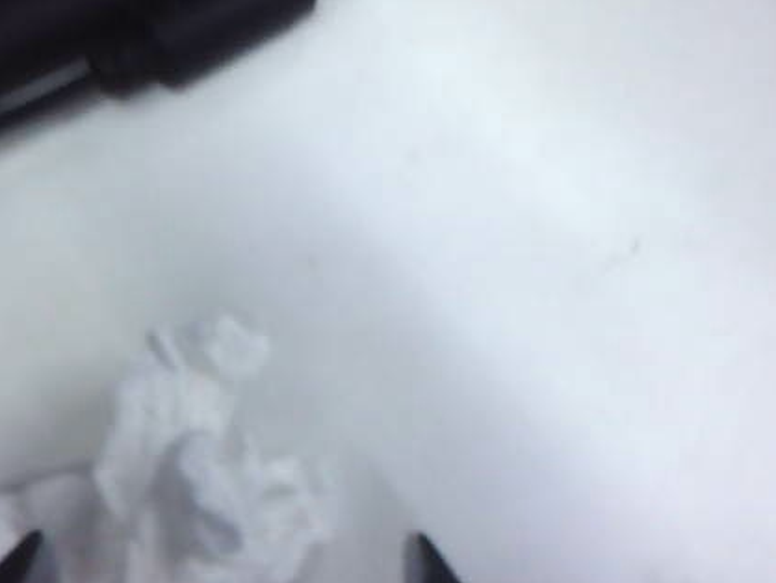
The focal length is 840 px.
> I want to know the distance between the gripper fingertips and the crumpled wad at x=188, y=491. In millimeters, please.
14 mm
